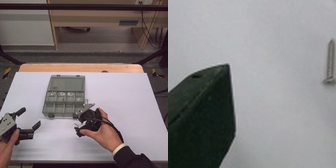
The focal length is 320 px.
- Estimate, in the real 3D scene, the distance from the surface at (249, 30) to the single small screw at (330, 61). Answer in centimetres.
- 4.6cm
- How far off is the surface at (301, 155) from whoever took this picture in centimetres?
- 15.3cm
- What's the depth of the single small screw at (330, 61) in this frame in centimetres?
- 16.0cm
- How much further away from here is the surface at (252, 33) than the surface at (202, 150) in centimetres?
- 8.8cm
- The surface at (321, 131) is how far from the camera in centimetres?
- 15.4cm
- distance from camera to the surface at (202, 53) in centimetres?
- 17.4cm
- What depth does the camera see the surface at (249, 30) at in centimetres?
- 17.3cm
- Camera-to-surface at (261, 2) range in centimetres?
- 17.5cm
